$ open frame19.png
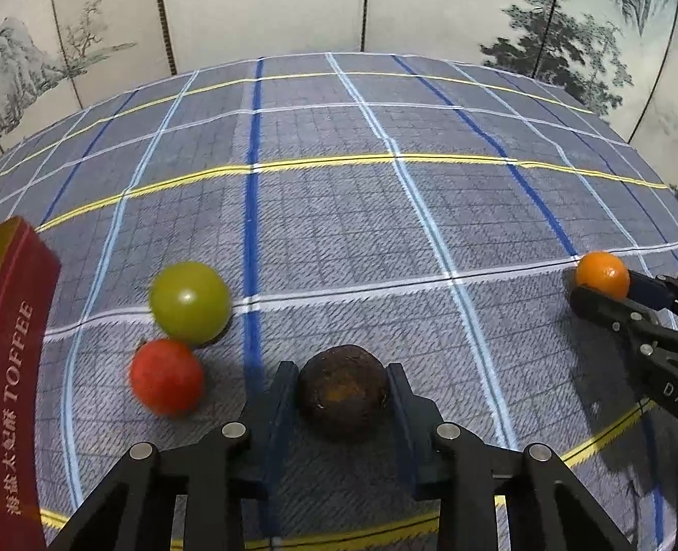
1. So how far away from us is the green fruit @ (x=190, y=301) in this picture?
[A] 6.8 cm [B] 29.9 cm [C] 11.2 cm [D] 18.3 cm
[C] 11.2 cm
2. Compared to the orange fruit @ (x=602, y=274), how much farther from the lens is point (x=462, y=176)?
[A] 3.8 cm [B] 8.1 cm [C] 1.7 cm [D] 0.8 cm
[B] 8.1 cm
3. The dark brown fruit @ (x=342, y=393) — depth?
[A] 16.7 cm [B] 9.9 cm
[B] 9.9 cm
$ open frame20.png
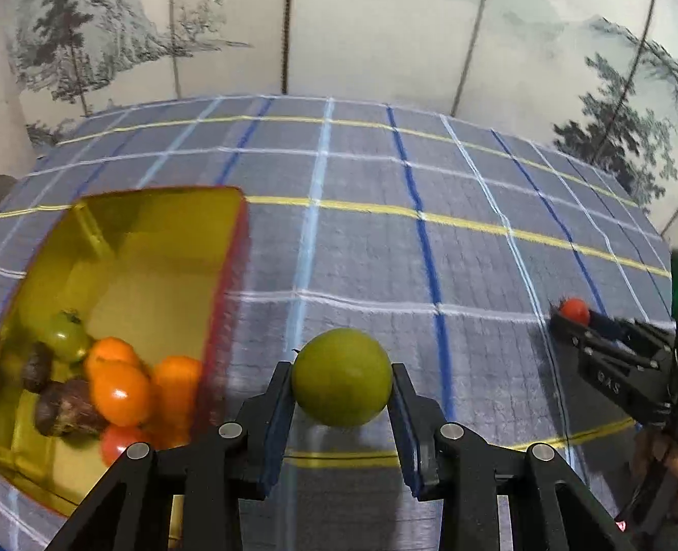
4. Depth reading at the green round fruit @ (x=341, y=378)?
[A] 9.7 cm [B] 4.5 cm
[A] 9.7 cm
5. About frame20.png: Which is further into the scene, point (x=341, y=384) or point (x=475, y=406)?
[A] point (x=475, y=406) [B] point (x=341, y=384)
[A] point (x=475, y=406)
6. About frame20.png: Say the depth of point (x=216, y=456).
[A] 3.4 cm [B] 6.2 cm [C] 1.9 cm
[B] 6.2 cm
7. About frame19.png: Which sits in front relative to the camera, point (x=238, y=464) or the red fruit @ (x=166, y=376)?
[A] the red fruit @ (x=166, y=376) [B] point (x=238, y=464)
[B] point (x=238, y=464)
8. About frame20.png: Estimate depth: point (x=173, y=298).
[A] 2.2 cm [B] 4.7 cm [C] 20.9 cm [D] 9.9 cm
[C] 20.9 cm
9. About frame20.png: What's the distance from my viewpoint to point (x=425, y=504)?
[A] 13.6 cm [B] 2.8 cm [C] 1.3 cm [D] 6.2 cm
[A] 13.6 cm
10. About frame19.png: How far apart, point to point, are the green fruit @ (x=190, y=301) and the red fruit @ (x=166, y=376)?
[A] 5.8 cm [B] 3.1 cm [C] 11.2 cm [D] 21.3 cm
[B] 3.1 cm
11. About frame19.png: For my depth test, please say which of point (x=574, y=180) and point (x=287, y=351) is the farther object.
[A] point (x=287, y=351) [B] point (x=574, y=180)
[B] point (x=574, y=180)
